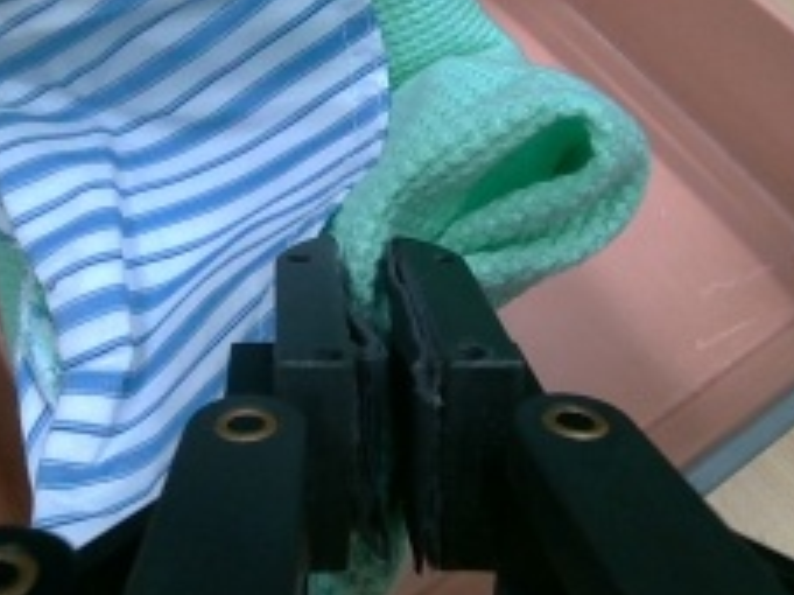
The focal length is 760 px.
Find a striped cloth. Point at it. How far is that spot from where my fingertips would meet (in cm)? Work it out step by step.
Where the fingertips would meet: pixel (359, 292), depth ~ 11.2 cm
Striped cloth: pixel (145, 64), depth ~ 13.2 cm
Ahead = object depth - fingertip depth = 13.2 - 11.2 = 2.0 cm
Right of the fingertips ~ -3.6 cm
Down from the fingertips ~ -3.8 cm
Total distance = sqrt(ahead**2 + right**2 + down**2) = sqrt(2.0**2 + (-3.6)**2 + (-3.8)**2) = 5.6 cm
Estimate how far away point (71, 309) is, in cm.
11.8
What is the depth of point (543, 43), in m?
0.280
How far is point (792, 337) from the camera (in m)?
0.205
